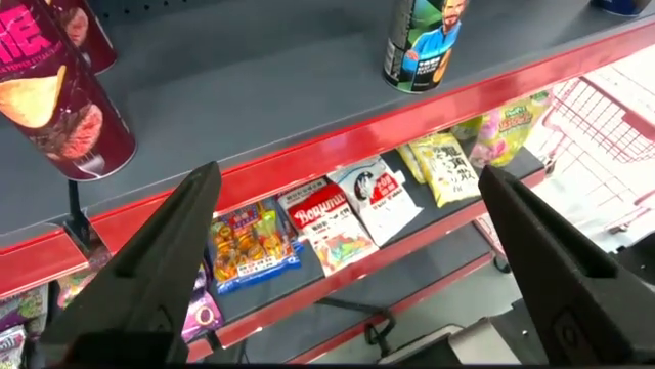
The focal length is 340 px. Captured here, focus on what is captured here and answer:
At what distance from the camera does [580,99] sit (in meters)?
0.761

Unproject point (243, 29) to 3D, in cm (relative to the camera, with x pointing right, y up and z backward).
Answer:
(-10.9, 20.7, -43.2)

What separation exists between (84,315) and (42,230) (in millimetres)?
259

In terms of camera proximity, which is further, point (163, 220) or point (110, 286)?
point (163, 220)

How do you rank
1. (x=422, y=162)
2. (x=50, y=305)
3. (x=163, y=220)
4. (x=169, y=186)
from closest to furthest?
(x=163, y=220) → (x=169, y=186) → (x=50, y=305) → (x=422, y=162)

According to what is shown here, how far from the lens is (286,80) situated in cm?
37.0

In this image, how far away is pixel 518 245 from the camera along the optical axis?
0.102 metres

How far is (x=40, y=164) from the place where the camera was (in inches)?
11.68

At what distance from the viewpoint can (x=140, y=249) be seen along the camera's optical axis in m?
0.084

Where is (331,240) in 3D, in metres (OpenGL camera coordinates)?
(0.006, -0.103, -0.685)

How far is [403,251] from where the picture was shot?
2.438ft

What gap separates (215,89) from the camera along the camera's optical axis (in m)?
0.360

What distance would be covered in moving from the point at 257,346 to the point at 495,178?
3.202 feet

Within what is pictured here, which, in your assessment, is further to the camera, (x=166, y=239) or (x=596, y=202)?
(x=596, y=202)

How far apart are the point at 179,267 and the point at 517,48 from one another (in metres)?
0.465

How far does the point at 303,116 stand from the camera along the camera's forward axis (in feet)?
1.101

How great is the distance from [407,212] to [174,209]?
0.678 meters

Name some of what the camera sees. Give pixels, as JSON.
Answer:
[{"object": "red wire cart", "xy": [599, 123]}]
